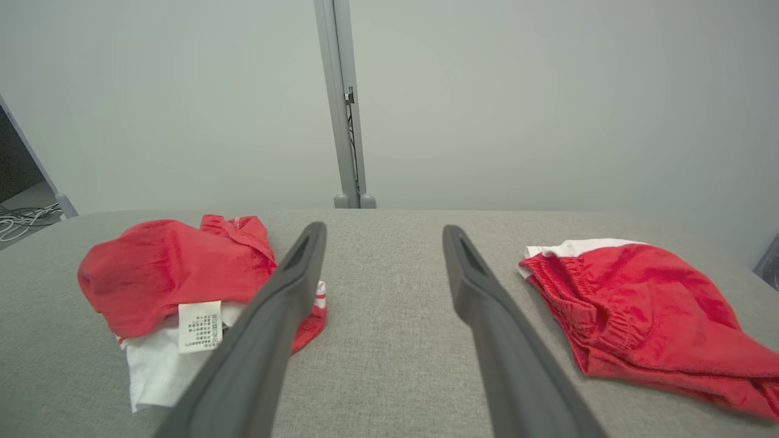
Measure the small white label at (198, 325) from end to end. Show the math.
Real span ≈ 3.0 cm
Endpoints: (198, 303), (200, 351)
Span in the image = √((200 − 198)² + (351 − 303)²) = 48 px
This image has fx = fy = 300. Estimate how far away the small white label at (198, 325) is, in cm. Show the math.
Distance from the camera = focal length × real span ÷ span in the image = 300 × 3.0 ÷ 48 = 18.8 cm
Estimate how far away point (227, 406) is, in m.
0.05
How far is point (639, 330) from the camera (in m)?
0.20
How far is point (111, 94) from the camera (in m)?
0.70
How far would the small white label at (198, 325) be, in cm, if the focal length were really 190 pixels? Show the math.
Distance from the camera = focal length × real span ÷ span in the image = 190 × 3.0 ÷ 48 = 11.9 cm
